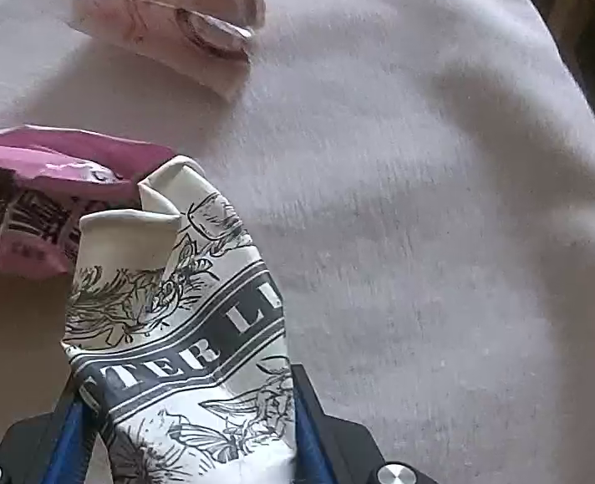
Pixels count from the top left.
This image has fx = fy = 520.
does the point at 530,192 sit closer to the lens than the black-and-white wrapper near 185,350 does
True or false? False
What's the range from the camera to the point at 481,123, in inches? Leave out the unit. 8.5
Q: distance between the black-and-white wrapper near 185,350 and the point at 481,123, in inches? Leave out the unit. 6.7
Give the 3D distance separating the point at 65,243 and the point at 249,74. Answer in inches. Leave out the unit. 4.7
